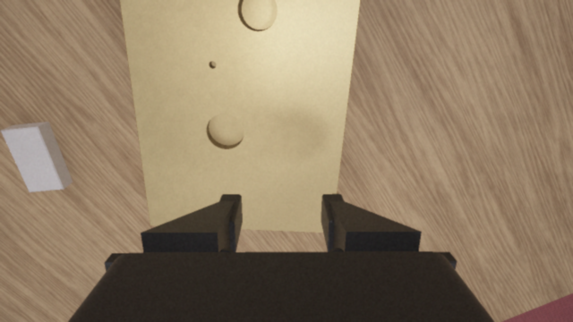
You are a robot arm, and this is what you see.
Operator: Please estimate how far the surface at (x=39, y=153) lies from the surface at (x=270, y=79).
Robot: 188 millimetres
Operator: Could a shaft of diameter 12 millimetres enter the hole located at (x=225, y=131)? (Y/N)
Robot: Y
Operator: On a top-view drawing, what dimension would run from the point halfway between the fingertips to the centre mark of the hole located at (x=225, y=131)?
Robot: 41 millimetres
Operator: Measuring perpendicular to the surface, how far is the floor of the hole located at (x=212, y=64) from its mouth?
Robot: 9 millimetres
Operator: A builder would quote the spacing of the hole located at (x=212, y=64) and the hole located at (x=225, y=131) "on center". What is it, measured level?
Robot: 45 millimetres
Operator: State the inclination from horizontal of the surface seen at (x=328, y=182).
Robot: 0 degrees
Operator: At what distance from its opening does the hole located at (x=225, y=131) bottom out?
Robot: 8 millimetres
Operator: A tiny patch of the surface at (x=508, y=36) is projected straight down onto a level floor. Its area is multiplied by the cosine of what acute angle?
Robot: 0 degrees
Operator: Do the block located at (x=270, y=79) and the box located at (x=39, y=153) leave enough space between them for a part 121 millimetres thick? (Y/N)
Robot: N
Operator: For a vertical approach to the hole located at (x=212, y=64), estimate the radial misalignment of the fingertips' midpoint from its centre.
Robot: 69 millimetres
